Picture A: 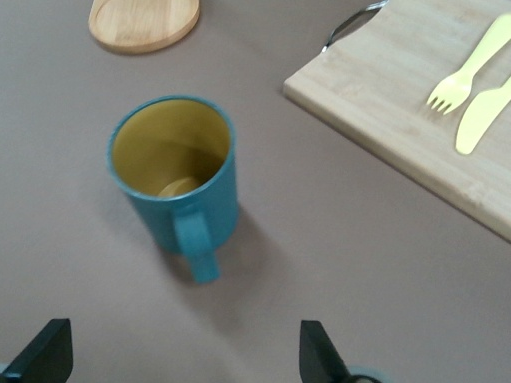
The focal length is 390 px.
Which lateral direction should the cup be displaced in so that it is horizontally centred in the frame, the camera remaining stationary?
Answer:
right
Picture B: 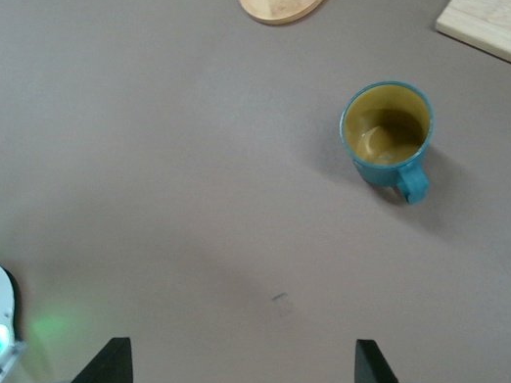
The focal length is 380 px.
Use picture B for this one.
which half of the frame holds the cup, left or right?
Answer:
right
